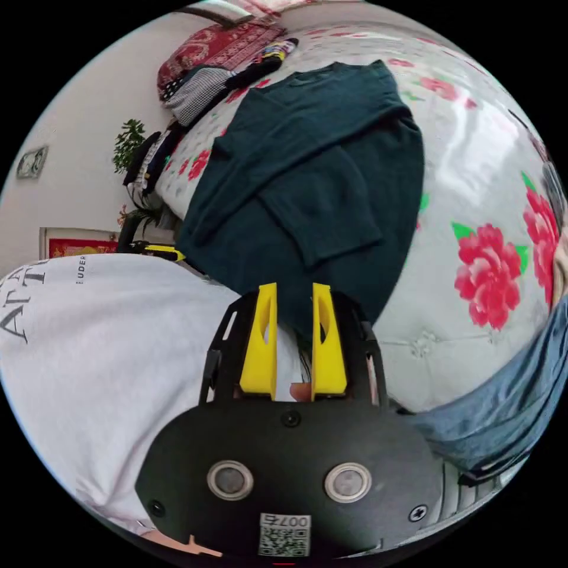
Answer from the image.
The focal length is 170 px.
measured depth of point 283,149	8.5in
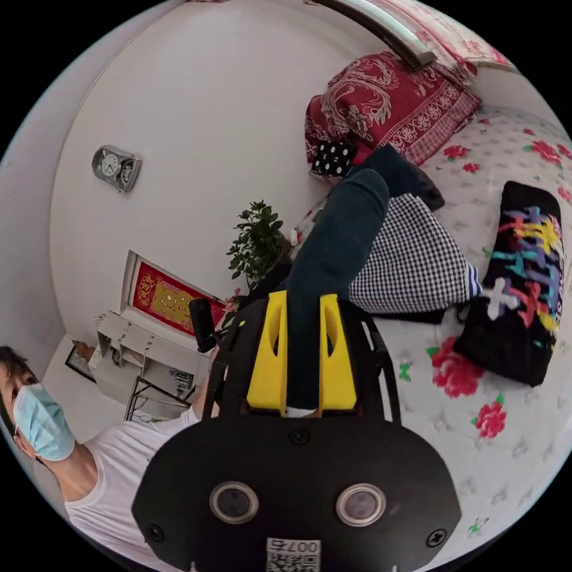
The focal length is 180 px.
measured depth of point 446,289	10.8in
